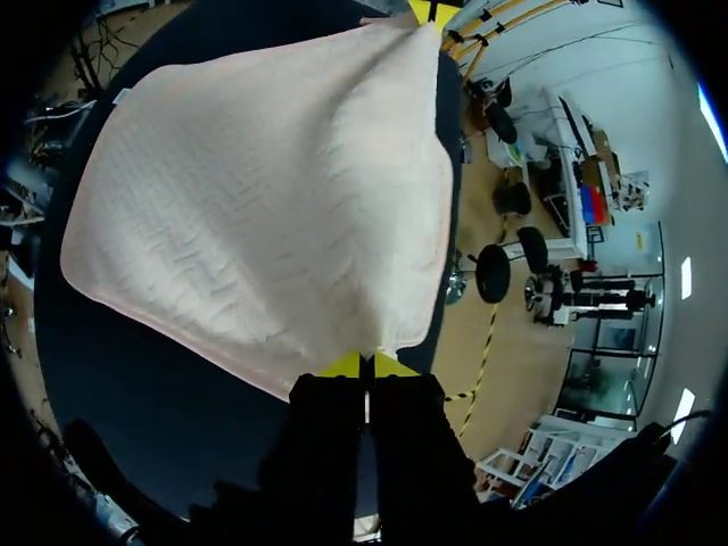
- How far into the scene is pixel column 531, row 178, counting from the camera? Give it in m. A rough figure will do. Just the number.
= 2.1
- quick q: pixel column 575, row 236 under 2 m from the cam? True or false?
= true
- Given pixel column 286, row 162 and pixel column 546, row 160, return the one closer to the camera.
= pixel column 286, row 162
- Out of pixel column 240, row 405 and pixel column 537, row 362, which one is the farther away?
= pixel column 537, row 362
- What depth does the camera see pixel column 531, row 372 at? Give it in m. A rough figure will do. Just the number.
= 2.1
